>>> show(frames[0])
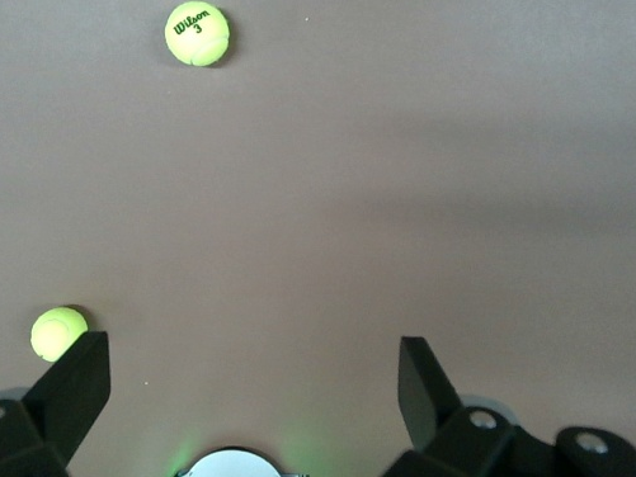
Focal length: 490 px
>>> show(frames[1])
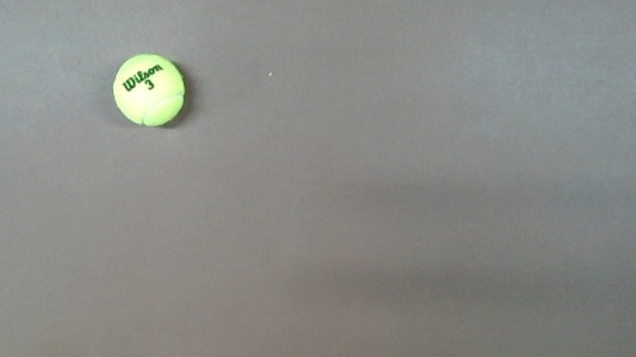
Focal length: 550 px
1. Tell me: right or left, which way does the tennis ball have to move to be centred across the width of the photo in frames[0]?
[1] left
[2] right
[2] right
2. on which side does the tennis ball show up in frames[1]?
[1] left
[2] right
[1] left
